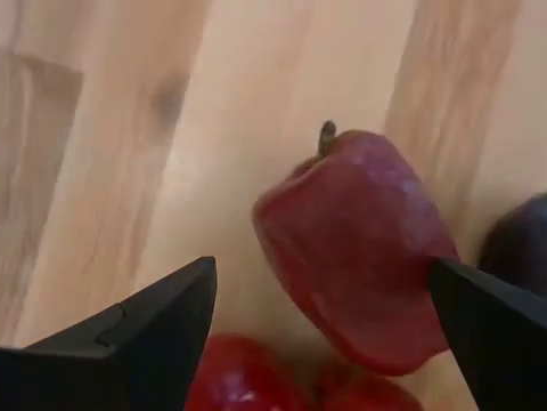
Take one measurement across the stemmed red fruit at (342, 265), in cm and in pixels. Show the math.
True span ≈ 5.3 cm
Edges: (291, 300), (434, 205)
Span in the image = √((434 - 291)² + (300 - 205)²) = 172 px
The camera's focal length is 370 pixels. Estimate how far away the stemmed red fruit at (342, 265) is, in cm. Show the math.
Distance from the camera = focal length · true span / span in the image = 370 · 5.3 / 172 = 11.4 cm
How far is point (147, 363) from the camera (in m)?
0.066
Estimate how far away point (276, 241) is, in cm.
11.2
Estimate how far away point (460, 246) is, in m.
0.168
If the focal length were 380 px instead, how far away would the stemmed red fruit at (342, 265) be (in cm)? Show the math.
Distance from the camera = focal length · true span / span in the image = 380 · 5.3 / 172 = 11.7 cm
